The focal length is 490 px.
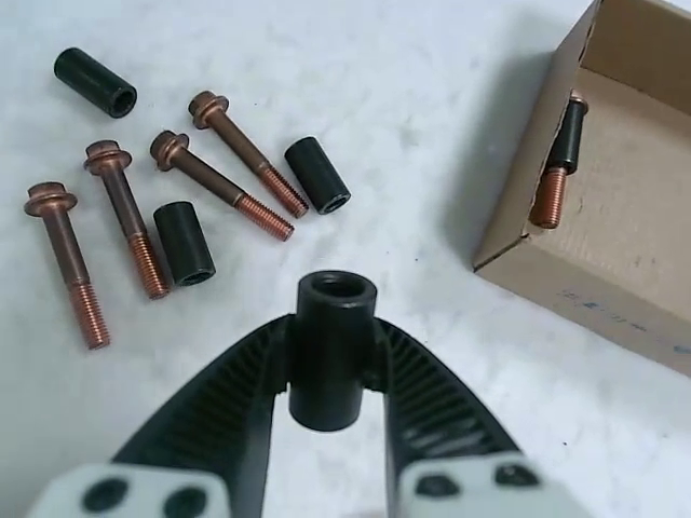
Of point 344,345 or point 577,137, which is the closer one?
point 344,345

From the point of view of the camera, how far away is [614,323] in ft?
0.621

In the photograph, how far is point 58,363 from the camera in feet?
0.642

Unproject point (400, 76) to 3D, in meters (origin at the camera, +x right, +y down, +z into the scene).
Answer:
(0.030, -0.089, 0.246)

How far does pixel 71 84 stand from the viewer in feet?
0.719

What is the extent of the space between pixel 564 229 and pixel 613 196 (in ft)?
0.100

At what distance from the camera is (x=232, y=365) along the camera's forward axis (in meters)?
0.109

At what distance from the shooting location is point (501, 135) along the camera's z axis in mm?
236

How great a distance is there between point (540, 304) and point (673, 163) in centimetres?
10.1

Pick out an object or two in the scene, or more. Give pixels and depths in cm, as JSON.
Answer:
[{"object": "black sleeve", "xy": [333, 324], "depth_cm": 11.2}, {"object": "cardboard box", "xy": [606, 297], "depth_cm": 17.5}]

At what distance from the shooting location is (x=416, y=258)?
0.216m

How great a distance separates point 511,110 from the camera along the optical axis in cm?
24.1

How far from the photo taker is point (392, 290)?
0.211 meters

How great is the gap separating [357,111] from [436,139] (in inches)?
1.60

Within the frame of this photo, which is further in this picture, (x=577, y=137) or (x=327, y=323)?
(x=577, y=137)

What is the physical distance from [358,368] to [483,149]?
0.498 feet

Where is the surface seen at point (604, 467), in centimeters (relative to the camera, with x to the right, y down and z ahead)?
(10.3, 8.4, 19.1)
